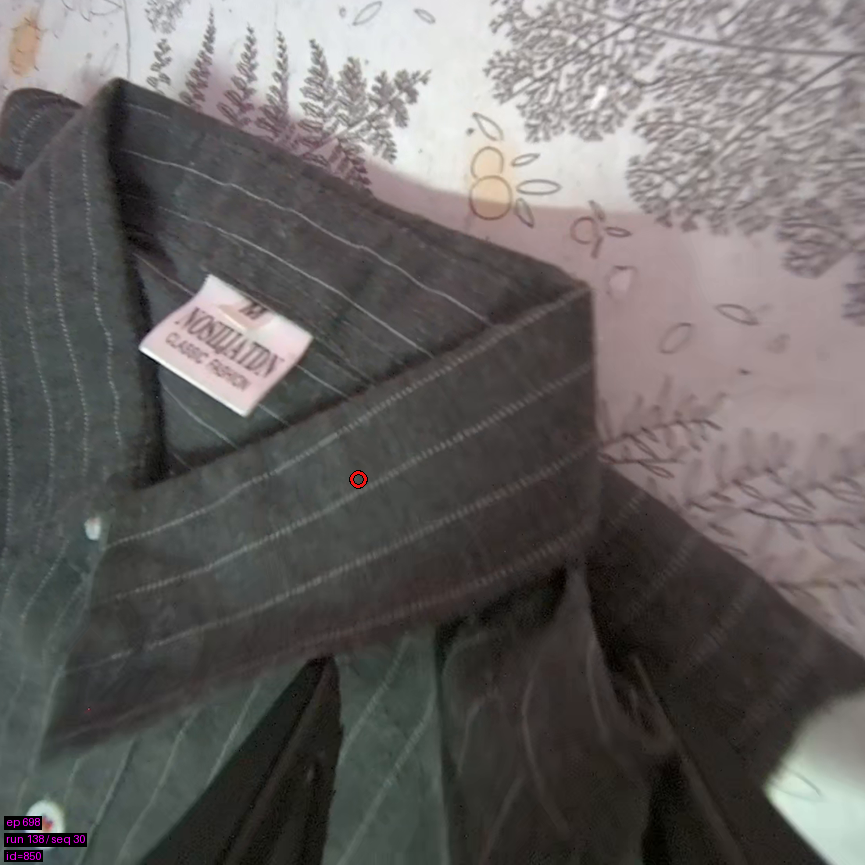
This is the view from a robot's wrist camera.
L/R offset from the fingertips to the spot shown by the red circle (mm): left by 25
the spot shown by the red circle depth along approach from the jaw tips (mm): 32
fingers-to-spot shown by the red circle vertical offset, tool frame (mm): up by 19
